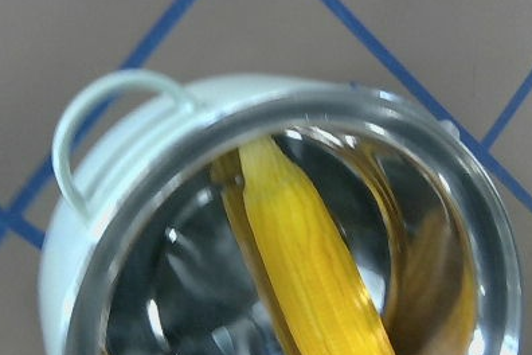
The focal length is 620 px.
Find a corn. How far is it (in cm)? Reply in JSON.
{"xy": [333, 320], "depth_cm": 33.7}
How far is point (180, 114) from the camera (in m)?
0.278
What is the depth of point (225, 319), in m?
0.379
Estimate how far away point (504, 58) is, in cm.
46.4
